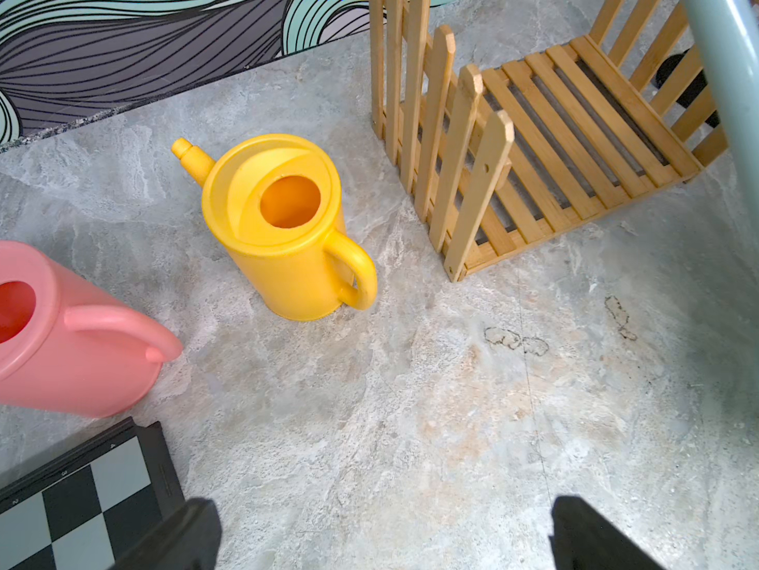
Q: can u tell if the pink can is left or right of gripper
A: Left.
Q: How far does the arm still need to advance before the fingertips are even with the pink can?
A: 116 mm.
